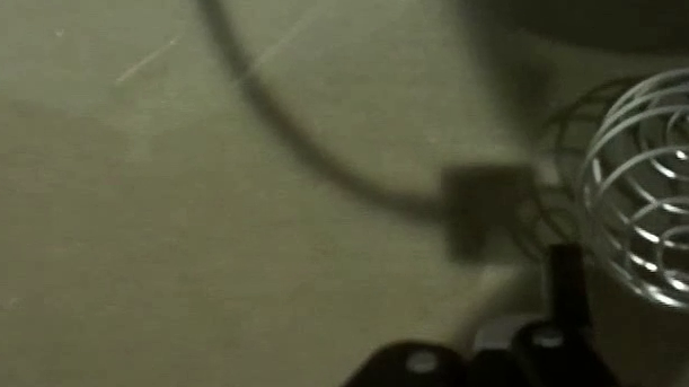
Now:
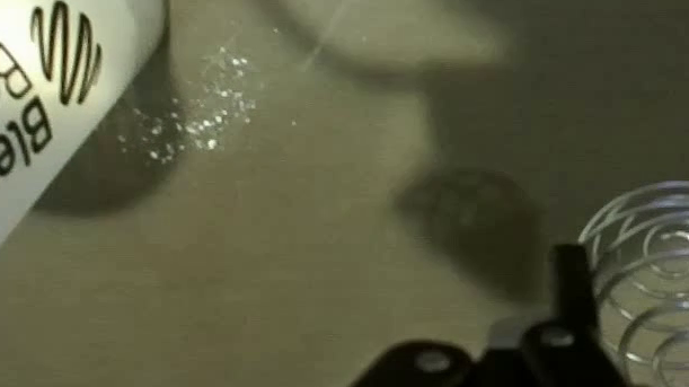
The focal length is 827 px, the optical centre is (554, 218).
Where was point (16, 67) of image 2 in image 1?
out of view
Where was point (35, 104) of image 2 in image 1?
out of view
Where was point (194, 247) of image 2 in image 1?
out of view
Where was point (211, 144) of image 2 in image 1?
out of view
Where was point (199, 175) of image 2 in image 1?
out of view
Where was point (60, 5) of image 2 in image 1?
out of view
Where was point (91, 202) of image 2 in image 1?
out of view
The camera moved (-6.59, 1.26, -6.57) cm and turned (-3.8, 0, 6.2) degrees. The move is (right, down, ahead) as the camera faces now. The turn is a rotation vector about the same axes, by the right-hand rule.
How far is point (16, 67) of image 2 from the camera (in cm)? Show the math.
Same point in image 1: out of view, so can't triangulate
Depth ≈ 18.7 cm
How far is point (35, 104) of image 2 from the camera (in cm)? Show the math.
Same point in image 1: out of view, so can't triangulate
Depth ≈ 19.1 cm
